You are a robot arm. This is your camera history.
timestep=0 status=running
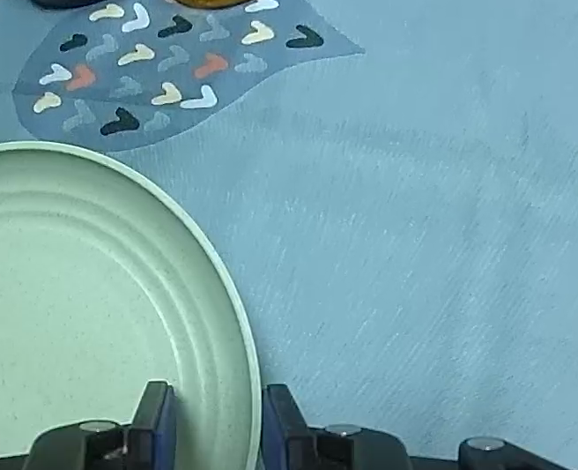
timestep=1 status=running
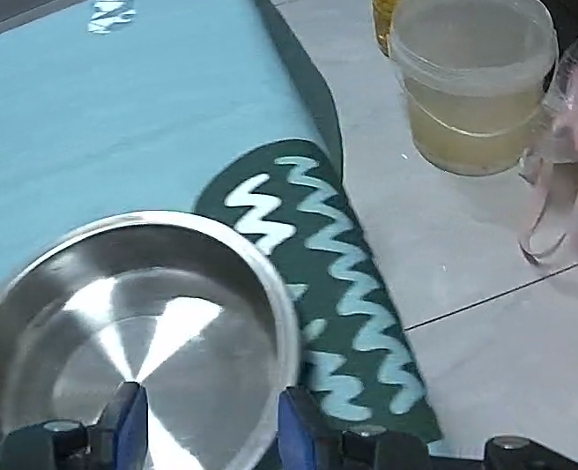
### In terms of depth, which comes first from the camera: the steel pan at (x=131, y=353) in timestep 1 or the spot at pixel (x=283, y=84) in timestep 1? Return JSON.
{"result": "steel pan at (x=131, y=353) in timestep 1"}

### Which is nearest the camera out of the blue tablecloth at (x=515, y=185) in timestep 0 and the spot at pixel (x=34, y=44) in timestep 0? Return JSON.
{"result": "blue tablecloth at (x=515, y=185) in timestep 0"}

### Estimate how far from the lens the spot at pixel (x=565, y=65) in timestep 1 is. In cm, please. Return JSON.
{"result_cm": 77.0}

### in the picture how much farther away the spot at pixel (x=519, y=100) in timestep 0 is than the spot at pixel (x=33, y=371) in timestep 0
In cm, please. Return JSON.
{"result_cm": 8.2}

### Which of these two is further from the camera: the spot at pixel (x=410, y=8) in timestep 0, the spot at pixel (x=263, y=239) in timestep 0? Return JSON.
{"result": "spot at pixel (x=410, y=8) in timestep 0"}

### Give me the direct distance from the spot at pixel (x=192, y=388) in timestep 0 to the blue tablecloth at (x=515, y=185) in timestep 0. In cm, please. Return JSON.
{"result_cm": 13.6}

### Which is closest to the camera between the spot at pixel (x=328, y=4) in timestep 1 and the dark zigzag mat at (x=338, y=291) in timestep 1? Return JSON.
{"result": "dark zigzag mat at (x=338, y=291) in timestep 1"}

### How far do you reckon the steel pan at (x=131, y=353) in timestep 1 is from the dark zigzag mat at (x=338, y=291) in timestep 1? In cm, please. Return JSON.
{"result_cm": 7.9}

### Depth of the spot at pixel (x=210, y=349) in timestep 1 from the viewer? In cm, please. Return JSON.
{"result_cm": 22.6}

